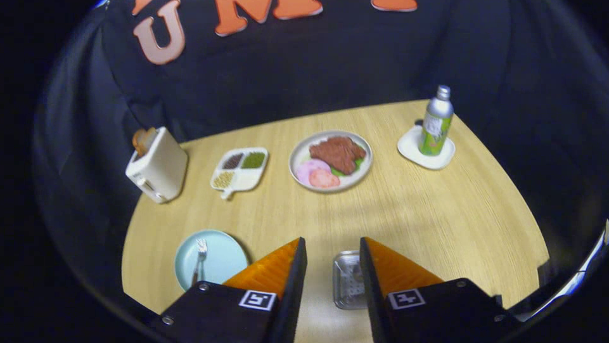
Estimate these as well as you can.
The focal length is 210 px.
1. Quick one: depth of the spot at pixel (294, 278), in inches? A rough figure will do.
About 4 in
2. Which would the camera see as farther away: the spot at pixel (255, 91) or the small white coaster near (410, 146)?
The spot at pixel (255, 91)
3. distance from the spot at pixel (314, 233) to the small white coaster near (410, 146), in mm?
About 338 mm
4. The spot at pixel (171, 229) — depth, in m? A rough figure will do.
About 0.48 m
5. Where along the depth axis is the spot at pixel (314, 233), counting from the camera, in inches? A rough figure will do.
About 16 in
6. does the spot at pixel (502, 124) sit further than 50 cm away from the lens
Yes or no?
Yes
